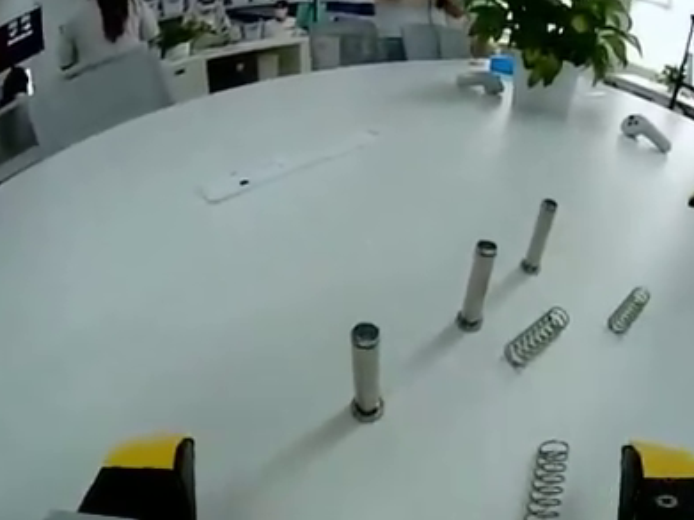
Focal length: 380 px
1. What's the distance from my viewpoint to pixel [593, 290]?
24.1 centimeters
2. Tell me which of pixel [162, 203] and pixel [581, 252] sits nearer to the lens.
pixel [581, 252]
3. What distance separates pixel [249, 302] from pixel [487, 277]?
15.5 centimeters
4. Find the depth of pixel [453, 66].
120.7 centimeters
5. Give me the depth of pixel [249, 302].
25.0 centimeters
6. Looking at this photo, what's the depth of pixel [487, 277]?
19.7 centimeters
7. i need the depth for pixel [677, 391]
15.7 centimeters
